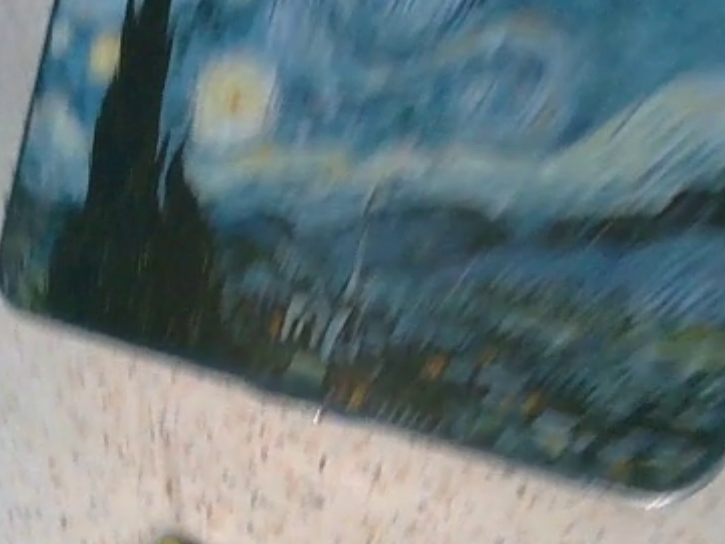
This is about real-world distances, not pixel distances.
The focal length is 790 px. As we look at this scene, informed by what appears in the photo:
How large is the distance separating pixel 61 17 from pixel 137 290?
0.076m

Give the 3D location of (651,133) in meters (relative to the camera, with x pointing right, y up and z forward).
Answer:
(0.051, 0.024, 0.148)

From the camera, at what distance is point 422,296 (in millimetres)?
158

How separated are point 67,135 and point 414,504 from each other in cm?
14.0

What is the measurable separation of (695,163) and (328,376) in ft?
0.259

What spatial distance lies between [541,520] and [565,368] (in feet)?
0.284

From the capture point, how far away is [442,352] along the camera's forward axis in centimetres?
15.5

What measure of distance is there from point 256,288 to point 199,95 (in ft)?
0.157

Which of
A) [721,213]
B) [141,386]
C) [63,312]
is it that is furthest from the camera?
[141,386]

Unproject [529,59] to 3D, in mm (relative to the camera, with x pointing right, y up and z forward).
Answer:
(31, 40, 158)

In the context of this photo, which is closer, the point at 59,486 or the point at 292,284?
the point at 292,284

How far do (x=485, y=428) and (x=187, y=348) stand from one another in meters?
0.069

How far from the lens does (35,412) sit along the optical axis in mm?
280

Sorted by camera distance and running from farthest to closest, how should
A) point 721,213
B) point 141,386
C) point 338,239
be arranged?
point 141,386 → point 338,239 → point 721,213

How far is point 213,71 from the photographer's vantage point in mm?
182

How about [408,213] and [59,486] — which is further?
[59,486]

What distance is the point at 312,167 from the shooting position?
0.559ft

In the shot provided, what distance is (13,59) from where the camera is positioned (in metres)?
0.306

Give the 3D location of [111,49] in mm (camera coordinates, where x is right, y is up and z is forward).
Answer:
(-62, 55, 194)

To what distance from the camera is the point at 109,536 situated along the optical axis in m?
0.262

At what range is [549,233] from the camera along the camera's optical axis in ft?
0.498

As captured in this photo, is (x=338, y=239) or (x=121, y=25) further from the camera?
(x=121, y=25)

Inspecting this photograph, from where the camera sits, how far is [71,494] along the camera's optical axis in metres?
0.270
